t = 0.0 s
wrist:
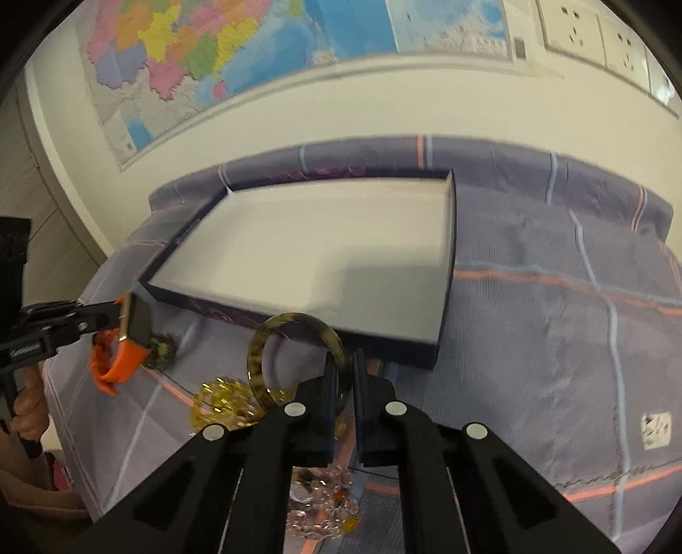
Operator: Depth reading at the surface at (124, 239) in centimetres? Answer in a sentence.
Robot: In this image, the depth of the surface at (124, 239) is roughly 84.7 centimeters.
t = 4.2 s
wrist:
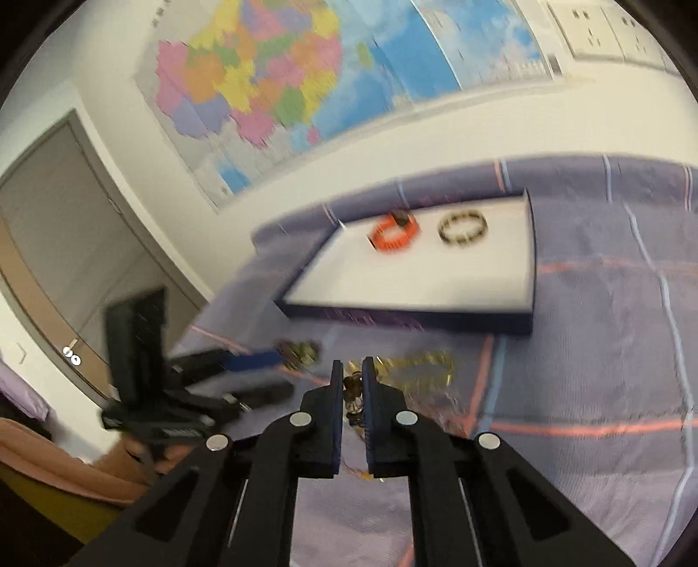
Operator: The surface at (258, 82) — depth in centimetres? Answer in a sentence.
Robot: The distance between the lens and the surface at (258, 82) is 36.1 centimeters.
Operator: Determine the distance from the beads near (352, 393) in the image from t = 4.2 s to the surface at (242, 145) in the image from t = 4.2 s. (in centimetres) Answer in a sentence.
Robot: The distance of the beads near (352, 393) in the image from t = 4.2 s from the surface at (242, 145) in the image from t = 4.2 s is about 61.7 centimeters.
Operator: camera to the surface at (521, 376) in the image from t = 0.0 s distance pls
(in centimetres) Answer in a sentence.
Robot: Along the camera's viewing axis, the surface at (521, 376) in the image from t = 0.0 s is 11.9 centimeters out.
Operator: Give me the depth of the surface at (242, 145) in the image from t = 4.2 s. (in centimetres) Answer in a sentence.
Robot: From where the picture was taken, the surface at (242, 145) in the image from t = 4.2 s is about 51.0 centimeters away.
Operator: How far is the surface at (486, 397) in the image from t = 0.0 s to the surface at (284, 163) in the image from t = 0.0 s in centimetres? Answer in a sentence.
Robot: The distance from the surface at (486, 397) in the image from t = 0.0 s to the surface at (284, 163) in the image from t = 0.0 s is 37.5 centimeters.
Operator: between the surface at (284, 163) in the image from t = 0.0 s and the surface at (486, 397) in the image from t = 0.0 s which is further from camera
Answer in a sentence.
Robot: When the surface at (284, 163) in the image from t = 0.0 s and the surface at (486, 397) in the image from t = 0.0 s are compared by camera distance, the farther is the surface at (284, 163) in the image from t = 0.0 s.
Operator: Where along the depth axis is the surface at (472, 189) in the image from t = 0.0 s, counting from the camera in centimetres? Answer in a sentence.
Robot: The distance between the lens and the surface at (472, 189) in the image from t = 0.0 s is 23.7 centimeters.
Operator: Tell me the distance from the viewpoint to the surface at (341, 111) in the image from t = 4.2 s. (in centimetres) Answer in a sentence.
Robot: The picture puts the surface at (341, 111) in the image from t = 4.2 s at a depth of 36.1 centimeters.
